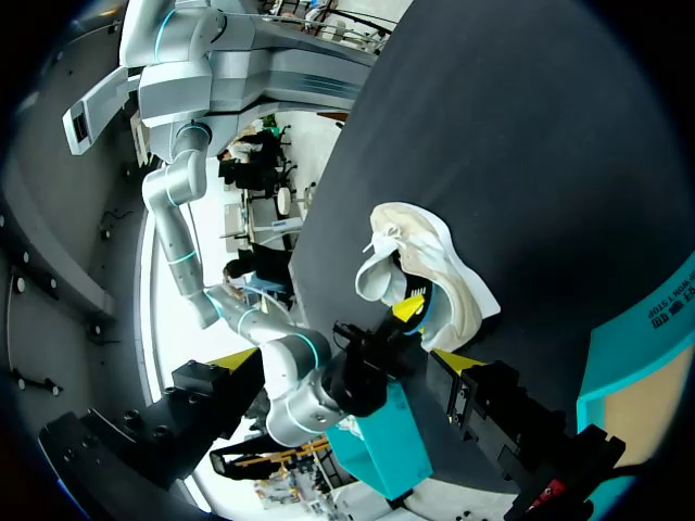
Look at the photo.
Can you estimate how far the point at <201, 224> is from the shoe at <440, 277>? Round it. Tell me briefly. Answer: ~4.1 m
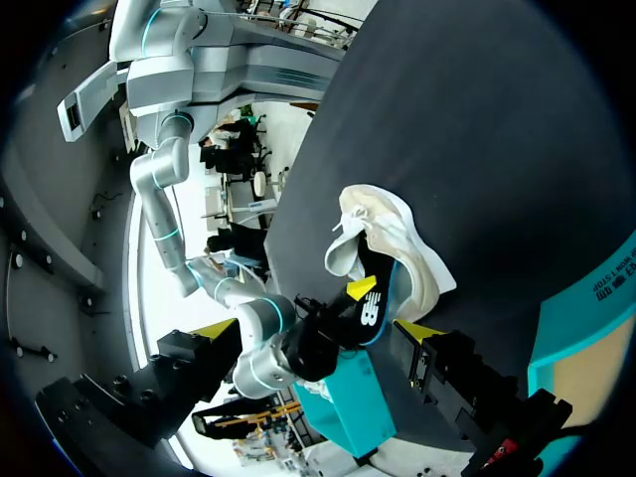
Can you estimate how far the shoe at <397, 243> is from the point at <154, 259>? Round it. Tell me briefly. Answer: ~3.7 m
